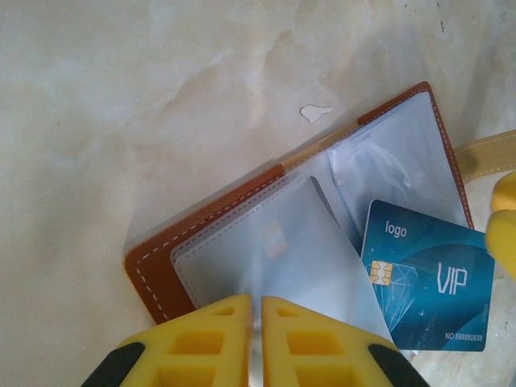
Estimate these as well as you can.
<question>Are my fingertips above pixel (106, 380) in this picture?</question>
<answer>Yes.</answer>
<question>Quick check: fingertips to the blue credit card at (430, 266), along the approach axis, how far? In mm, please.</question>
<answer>I'd say 35 millimeters.</answer>
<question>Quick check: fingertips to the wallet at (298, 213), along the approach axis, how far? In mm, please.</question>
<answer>I'd say 25 millimeters.</answer>
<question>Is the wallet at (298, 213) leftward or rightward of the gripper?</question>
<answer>Should be right.</answer>
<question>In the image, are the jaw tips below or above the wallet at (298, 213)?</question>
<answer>The jaw tips appear below the wallet at (298, 213) in the image.</answer>
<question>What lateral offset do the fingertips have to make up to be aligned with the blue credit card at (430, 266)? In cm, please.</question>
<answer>7.2 centimeters to the right, roughly.</answer>
